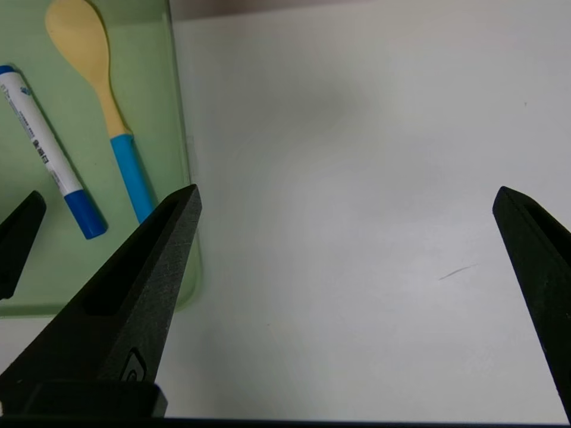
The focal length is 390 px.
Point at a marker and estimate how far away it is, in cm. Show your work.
Position in the image: (41, 149)
Edges: (2, 65), (99, 235)
Size in the image = √((99 - 2)² + (235 - 65)²) = 196 px
Actual size ≈ 14.6 cm
Depth = focal length × actual size / size in the image = 390 × 14.6 / 196 = 29.1 cm
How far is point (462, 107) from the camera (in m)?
0.28
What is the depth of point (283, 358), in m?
0.32
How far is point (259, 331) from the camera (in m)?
0.32
